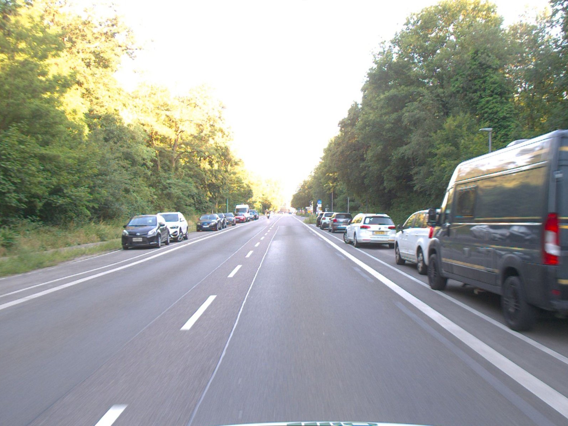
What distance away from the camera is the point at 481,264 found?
912 centimetres

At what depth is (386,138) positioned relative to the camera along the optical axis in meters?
44.2

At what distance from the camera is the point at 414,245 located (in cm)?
1538

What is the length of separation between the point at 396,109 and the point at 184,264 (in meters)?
34.2

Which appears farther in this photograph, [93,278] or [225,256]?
[225,256]

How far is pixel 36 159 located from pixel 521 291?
24.1m

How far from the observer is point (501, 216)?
27.3 ft

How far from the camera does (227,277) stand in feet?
44.8

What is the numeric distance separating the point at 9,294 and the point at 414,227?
1012 cm

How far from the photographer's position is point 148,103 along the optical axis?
2587 inches

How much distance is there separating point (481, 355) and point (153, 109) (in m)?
62.9

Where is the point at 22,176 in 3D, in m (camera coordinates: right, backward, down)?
(-11.78, -26.22, -1.55)

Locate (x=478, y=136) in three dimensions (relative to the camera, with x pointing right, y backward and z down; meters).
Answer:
(10.97, -32.09, -4.11)

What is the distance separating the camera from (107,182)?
37.6m

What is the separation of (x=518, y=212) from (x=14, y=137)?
78.9ft

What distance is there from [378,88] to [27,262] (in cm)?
3329

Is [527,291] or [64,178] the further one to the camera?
[64,178]

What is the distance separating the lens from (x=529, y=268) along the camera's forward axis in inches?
288

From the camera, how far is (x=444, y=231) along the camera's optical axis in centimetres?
1115

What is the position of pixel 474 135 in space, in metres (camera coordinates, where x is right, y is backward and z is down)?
(11.13, -33.08, -4.33)

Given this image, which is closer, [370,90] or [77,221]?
[77,221]

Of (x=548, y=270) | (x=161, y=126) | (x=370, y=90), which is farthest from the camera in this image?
(x=161, y=126)

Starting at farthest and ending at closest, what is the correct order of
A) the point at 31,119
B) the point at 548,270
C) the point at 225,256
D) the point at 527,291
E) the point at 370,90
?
the point at 370,90, the point at 31,119, the point at 225,256, the point at 527,291, the point at 548,270
